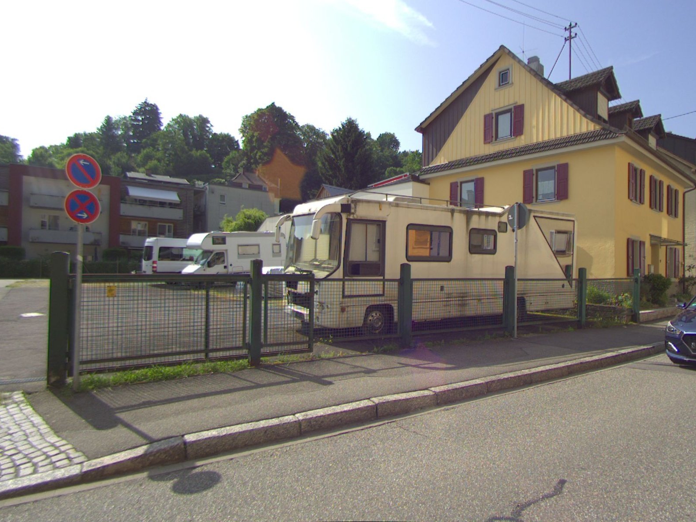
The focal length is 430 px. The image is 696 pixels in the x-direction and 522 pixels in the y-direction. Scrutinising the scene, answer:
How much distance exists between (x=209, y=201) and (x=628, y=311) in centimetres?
4964

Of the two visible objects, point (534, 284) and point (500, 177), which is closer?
point (534, 284)

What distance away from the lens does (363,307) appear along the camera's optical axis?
9.24 m

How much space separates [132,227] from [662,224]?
46563mm

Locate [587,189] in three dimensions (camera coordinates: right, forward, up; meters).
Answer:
(8.61, 15.02, 2.50)

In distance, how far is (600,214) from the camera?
14636mm

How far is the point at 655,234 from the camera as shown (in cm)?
1795

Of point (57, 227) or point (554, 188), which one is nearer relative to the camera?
point (554, 188)

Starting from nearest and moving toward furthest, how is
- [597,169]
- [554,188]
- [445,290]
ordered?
[445,290] < [597,169] < [554,188]

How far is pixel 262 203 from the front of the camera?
191 ft

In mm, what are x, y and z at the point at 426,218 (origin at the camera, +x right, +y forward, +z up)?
(1826, 9883, 958)

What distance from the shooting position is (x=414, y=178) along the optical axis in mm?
19899

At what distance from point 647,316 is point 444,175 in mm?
10016

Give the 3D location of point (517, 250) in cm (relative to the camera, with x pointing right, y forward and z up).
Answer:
(469, 1160, 28)

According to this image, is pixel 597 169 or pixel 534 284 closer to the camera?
pixel 534 284

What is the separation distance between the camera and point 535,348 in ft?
26.3

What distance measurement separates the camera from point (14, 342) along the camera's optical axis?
26.8ft

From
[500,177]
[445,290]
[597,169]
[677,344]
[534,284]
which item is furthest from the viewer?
[500,177]

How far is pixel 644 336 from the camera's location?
9.50 m

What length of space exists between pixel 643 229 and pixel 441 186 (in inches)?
336

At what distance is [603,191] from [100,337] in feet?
50.9

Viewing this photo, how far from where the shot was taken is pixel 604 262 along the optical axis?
47.5ft

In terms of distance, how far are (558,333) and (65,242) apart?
45.6 m
